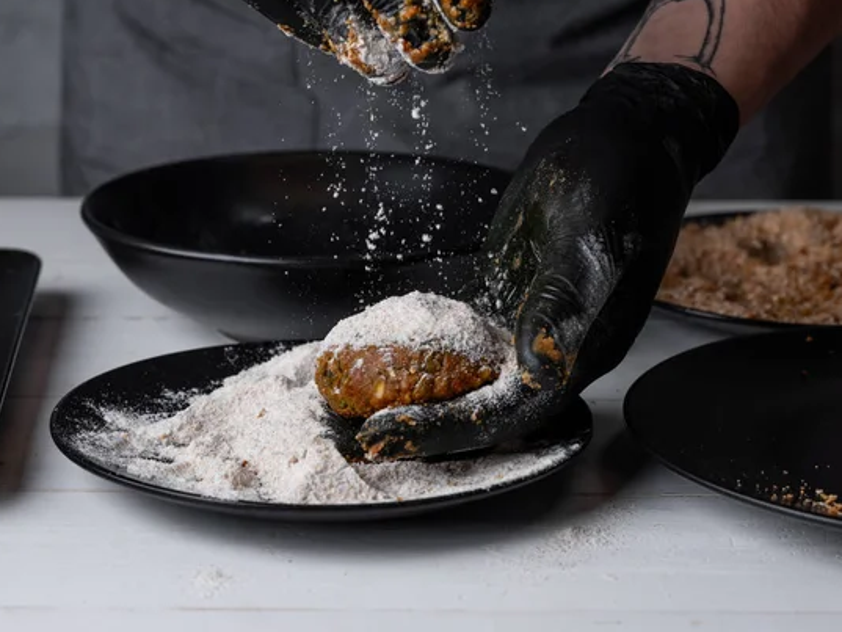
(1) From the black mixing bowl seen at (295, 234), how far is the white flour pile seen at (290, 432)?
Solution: 29.6 centimeters
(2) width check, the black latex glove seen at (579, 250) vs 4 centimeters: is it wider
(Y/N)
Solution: Y
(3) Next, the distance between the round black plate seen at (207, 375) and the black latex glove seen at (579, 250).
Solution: 20.4 centimeters
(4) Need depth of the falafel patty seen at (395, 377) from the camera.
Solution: 94.2 centimeters
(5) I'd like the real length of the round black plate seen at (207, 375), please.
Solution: 25.4 centimeters
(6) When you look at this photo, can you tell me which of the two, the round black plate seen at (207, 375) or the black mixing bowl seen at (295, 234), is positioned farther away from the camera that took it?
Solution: The black mixing bowl
